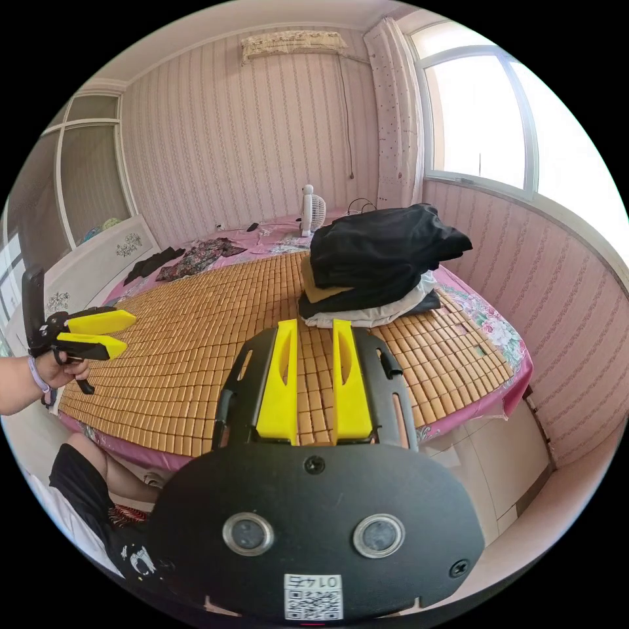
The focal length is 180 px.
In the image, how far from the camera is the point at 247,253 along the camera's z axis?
0.879 metres

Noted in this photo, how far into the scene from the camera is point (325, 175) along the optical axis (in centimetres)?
138.1

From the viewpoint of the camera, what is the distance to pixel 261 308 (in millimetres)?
502

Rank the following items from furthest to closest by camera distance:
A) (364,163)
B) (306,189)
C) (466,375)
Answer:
(364,163)
(306,189)
(466,375)

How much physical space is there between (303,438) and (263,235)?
3.789 ft

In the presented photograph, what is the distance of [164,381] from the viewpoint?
334 millimetres

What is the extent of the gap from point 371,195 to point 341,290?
5.827 feet

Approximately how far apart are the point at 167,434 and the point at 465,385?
0.576 meters

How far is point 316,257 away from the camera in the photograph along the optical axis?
32.0cm

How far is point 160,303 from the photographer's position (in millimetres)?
625

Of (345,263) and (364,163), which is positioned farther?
(364,163)

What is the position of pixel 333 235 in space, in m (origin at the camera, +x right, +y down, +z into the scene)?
(0.035, -0.166, 0.332)

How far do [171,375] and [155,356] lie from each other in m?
0.119

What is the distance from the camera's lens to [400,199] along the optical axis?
3.906 ft

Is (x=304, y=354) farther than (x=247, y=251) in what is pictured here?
No

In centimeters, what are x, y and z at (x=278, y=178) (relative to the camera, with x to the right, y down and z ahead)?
(-33.4, -127.8, 133.5)

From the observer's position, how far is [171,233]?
1.394 m

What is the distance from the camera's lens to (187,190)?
118.5cm

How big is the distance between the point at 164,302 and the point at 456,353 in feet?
3.280

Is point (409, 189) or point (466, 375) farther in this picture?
point (409, 189)

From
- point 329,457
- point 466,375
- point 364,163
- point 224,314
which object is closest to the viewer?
point 329,457

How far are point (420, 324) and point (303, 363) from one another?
0.286 metres

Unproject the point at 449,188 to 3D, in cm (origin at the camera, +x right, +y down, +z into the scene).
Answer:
(87.5, -86.8, 81.5)
